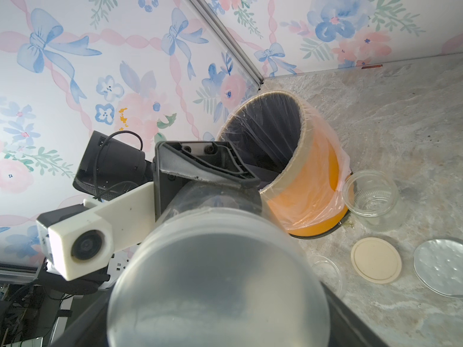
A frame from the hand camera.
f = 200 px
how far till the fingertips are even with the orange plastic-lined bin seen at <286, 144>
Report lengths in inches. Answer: 15.9
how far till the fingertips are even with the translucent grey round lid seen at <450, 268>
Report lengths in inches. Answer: 6.8
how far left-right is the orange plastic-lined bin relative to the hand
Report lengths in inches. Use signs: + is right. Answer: 5.8
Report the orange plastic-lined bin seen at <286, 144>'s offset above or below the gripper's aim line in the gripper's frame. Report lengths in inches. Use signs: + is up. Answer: -2.3
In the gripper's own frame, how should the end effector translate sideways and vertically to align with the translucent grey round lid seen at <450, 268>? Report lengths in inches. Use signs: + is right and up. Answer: 14.6, -7.1
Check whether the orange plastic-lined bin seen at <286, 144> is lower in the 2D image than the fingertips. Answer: no
